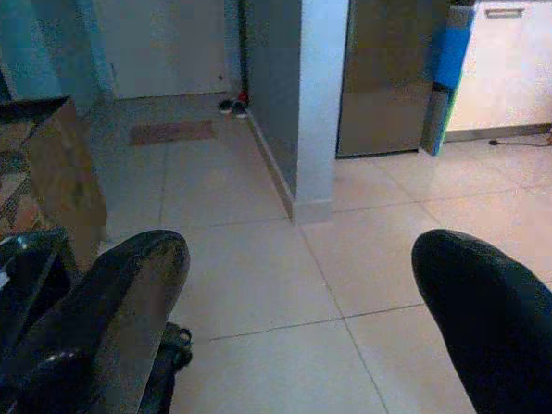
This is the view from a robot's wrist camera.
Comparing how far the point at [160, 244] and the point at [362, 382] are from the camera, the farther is the point at [362, 382].
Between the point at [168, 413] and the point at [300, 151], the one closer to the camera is the point at [168, 413].
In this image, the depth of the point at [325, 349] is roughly 949 mm.
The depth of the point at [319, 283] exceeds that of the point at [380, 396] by 279 mm.
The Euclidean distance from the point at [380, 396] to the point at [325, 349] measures 165 mm.
